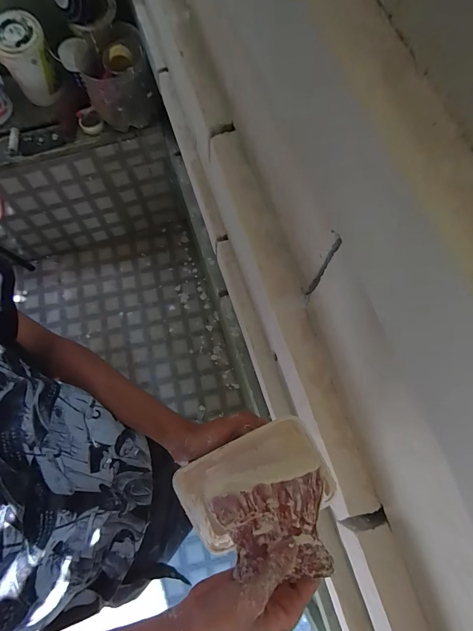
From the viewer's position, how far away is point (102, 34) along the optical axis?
1191mm

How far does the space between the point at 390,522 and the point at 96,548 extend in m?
0.333

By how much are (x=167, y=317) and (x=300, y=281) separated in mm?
1267

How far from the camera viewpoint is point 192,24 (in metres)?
0.694

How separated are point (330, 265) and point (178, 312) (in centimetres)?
136.3

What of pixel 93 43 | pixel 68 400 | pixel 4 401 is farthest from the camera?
pixel 93 43

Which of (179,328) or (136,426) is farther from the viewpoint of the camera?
(179,328)

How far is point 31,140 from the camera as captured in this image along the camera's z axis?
4.129 feet

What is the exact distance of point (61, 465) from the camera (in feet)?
1.001

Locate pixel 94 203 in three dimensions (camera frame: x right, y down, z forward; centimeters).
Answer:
(-64.1, -47.9, 150.8)

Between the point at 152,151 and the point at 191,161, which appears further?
the point at 152,151

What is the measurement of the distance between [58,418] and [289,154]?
0.390m

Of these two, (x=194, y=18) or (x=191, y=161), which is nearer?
(x=194, y=18)

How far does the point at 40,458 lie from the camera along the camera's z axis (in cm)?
28.1

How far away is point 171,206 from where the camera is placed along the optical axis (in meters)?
1.734

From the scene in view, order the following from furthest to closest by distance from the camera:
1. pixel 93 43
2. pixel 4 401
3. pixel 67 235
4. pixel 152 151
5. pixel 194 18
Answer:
pixel 67 235 → pixel 152 151 → pixel 93 43 → pixel 194 18 → pixel 4 401

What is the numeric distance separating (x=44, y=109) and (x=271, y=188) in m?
1.294

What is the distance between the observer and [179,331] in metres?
1.623

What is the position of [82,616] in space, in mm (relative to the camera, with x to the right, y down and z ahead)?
(-188, 366, 335)

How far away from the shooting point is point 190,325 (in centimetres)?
163.1

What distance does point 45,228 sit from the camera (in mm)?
1542

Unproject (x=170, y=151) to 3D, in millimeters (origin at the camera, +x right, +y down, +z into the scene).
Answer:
(-269, -632, 1378)

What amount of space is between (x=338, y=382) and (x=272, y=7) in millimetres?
380
